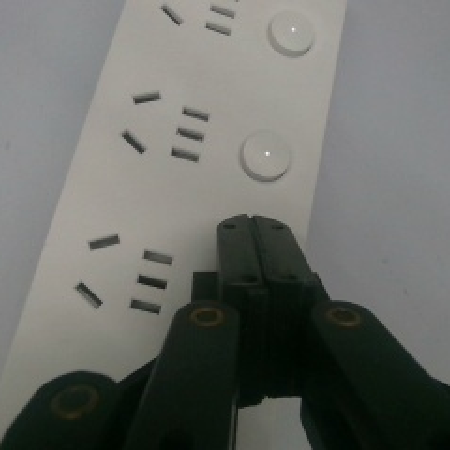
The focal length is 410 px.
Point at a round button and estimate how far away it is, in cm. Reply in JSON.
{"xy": [265, 152], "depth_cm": 12.0}
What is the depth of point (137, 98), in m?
0.118
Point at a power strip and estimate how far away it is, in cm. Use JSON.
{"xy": [182, 188], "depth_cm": 11.5}
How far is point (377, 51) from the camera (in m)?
0.176
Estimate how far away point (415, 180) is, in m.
0.166
